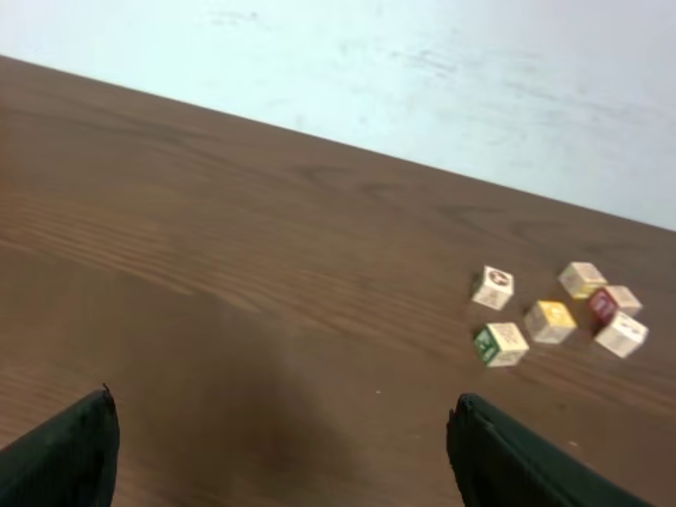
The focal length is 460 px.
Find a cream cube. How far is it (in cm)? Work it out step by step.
Location: (502, 347)
Edges: (499, 324), (502, 365)
Size in pixels = √((502 − 499)² + (365 − 324)²) = 41 px
Actual size ≈ 3.8 cm
Depth = focal length × actual size / size in pixels = 460 × 3.8 / 41 = 42.6 cm
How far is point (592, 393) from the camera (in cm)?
42.8
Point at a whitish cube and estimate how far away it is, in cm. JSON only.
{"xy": [580, 279], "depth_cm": 50.7}
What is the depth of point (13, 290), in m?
0.40
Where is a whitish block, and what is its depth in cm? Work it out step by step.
Location: (493, 295)
Edges: (488, 306), (501, 270)
Size in pixels = √((501 − 488)² + (306 − 270)²) = 38 px
Actual size ≈ 4.0 cm
Depth = focal length × actual size / size in pixels = 460 × 4.0 / 38 = 48.4 cm
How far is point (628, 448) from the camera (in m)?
0.39
